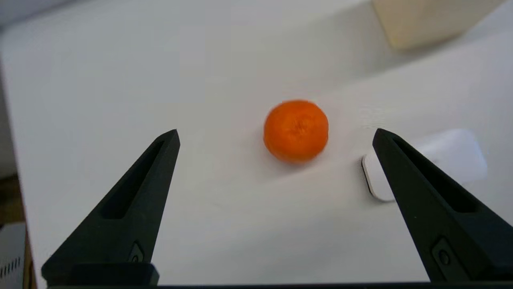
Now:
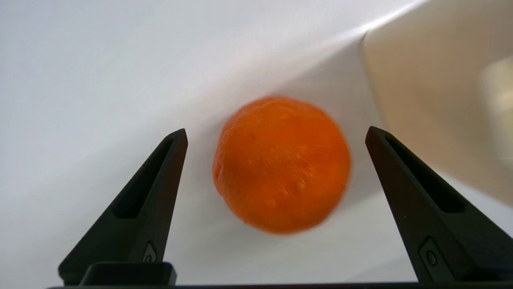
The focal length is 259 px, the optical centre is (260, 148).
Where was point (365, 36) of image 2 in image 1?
out of view
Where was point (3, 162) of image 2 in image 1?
[176, 32]
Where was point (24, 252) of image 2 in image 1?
[168, 81]
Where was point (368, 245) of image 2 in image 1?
[376, 105]
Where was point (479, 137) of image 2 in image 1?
[444, 45]
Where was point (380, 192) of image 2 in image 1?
[383, 71]
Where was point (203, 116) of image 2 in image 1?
[284, 20]
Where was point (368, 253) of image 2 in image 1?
[376, 111]
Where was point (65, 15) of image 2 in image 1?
out of view
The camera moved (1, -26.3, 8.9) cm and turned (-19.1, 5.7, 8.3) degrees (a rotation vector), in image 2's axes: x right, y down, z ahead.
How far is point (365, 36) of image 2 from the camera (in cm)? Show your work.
In image 1: out of view, so can't triangulate
Depth by eye ≈ 18.5 cm
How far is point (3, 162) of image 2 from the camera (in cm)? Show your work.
In image 1: (176, 32)
Lens distortion: small
Corrected for the turn = (176, 32) rotated by (19.1, -5.7, -8.3) degrees = (92, -83)
Shift in y = -83 - 162 = -245 px
Pixels from centre = -83 - 148 = -231 px
Depth = (focal length * move down - pixels from centre * move ahead) / shift = (259 * (-26.3) - (-231) * 8.9) / (-245) = (-6811.7 - (-2055.9)) / (-245) = -4755.8 / (-245) = 19.4 cm
